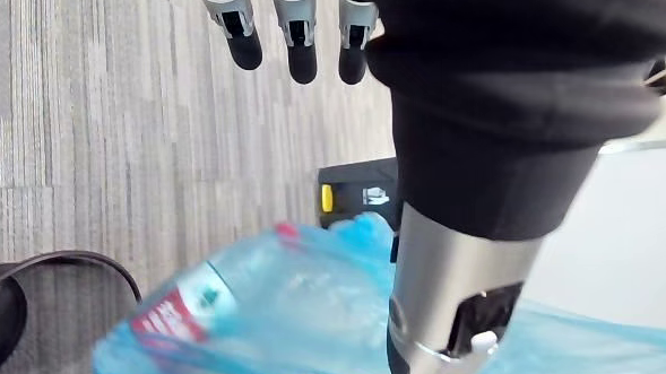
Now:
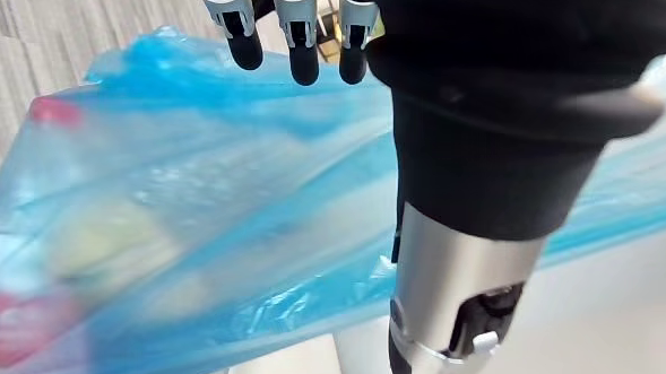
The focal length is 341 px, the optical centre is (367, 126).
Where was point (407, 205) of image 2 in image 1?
on the gripper
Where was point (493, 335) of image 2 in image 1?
on the gripper
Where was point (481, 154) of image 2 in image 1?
on the gripper
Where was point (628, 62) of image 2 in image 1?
on the gripper
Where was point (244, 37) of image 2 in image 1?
on the gripper
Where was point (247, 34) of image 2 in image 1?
on the gripper
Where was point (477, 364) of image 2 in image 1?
on the gripper
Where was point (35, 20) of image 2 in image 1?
out of view
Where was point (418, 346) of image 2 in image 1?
on the gripper
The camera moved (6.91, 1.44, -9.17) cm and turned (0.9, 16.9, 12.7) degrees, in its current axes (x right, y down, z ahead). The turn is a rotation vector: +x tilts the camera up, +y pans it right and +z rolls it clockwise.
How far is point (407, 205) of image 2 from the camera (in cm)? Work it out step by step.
In image 1: it moves with the camera, so can't triangulate
Estimated depth ≈ 8.1 cm
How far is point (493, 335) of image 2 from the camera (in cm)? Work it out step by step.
In image 1: it moves with the camera, so can't triangulate
Estimated depth ≈ 8.2 cm
